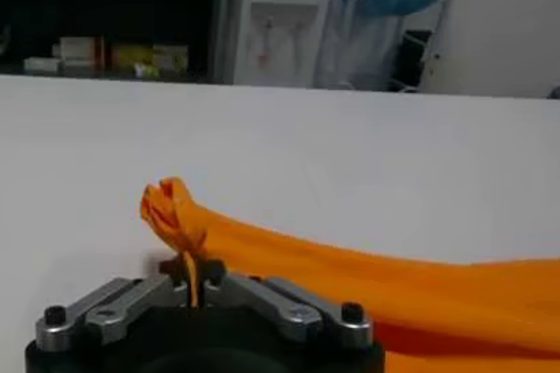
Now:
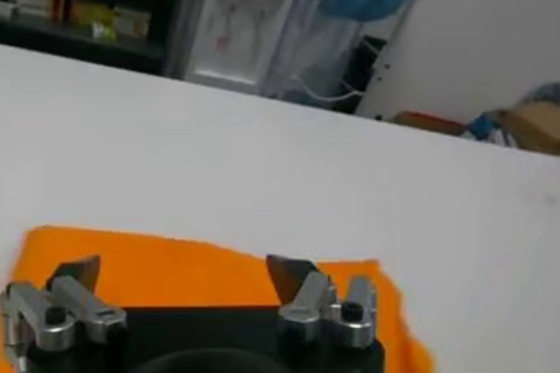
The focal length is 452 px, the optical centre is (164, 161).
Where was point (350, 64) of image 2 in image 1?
[397, 62]
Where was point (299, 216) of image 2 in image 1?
[393, 188]
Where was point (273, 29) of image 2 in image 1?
[313, 38]
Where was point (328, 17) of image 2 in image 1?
[366, 18]
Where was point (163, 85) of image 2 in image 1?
[224, 92]
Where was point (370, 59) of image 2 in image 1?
[418, 53]
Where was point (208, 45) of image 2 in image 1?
[249, 66]
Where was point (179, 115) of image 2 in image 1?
[247, 115]
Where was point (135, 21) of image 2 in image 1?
[174, 55]
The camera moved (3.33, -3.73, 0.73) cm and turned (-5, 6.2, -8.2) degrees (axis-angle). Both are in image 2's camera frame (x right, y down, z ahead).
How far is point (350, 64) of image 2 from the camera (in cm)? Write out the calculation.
Same point in image 1: (397, 62)
Lens distortion: small
With the camera's turn undone = (397, 62) rotated by (5, -6.2, 8.2) degrees = (356, 56)
Disparity in y = 56 − 64 = -8 px, too small to triangulate
Depth ≈ 194.6 cm
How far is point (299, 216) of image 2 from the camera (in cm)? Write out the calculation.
Same point in image 1: (393, 188)
Lens distortion: small
With the camera's turn undone = (393, 188) rotated by (5, -6.2, 8.2) degrees = (331, 176)
Disparity in y = 176 − 216 = -40 px
Pixels from centre = 176 − 161 = 15 px
Depth = (focal length × move down − pixels from centre × move ahead) ÷ disparity = (452 × (-3.73) − 15 × 0.73) ÷ (-40) = (-1685.96 − 10.95) ÷ (-40) = -1696.91 ÷ (-40) = 42.4 cm
